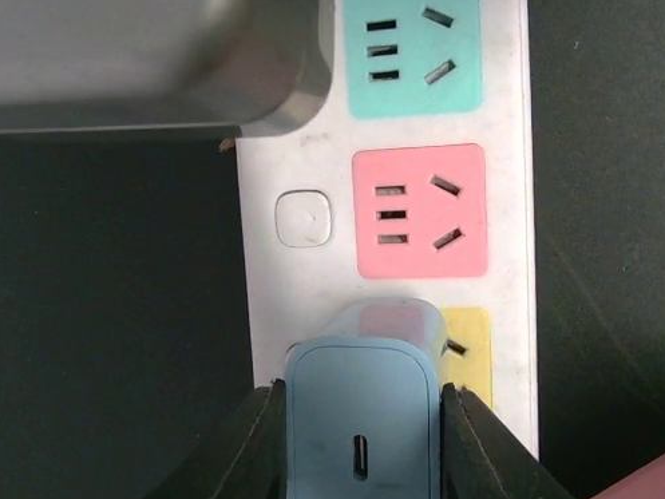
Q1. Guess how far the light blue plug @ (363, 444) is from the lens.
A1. 9.3cm

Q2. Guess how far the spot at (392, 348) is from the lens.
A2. 9.1cm

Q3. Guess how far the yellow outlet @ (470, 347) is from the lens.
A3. 13.4cm

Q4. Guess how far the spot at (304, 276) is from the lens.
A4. 14.2cm

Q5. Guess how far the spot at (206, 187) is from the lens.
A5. 17.9cm

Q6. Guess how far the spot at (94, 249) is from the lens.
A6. 19.2cm

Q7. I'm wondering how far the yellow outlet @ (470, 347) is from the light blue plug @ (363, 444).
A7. 5.1cm

